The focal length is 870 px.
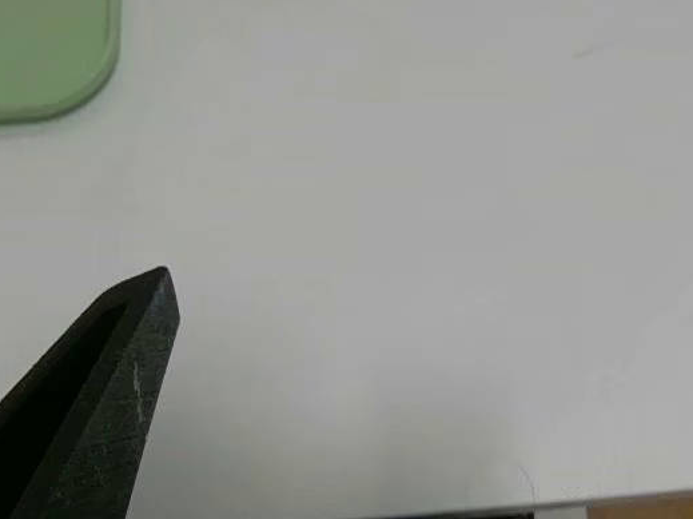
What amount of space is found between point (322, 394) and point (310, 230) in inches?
2.60

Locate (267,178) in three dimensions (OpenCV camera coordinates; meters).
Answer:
(-0.030, -0.032, 0.350)

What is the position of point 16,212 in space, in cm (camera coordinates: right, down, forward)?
(-12.6, -1.7, 35.0)

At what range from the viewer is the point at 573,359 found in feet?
1.014

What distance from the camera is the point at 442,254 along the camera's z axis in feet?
1.085

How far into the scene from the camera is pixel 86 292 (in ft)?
1.095

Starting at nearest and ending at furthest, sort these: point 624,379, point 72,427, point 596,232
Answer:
1. point 72,427
2. point 624,379
3. point 596,232

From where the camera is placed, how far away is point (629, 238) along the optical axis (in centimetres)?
32.8

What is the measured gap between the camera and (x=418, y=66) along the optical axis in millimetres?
369

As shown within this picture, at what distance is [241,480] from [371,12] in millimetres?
206

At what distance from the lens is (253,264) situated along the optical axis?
1.096ft

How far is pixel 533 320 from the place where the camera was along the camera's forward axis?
316mm

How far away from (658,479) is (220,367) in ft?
0.527

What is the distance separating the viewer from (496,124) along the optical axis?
35.4 cm

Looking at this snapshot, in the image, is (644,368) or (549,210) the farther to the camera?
(549,210)

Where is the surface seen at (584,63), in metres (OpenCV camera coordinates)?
(0.101, -0.082, 0.364)

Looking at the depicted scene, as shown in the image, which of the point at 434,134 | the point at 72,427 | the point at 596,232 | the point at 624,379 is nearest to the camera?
the point at 72,427

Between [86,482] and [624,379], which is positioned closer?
[86,482]

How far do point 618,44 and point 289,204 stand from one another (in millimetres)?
157

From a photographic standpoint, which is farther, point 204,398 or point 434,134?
point 434,134

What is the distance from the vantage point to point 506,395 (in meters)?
0.305

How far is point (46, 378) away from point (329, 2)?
31.5 cm

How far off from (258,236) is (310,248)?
0.021m
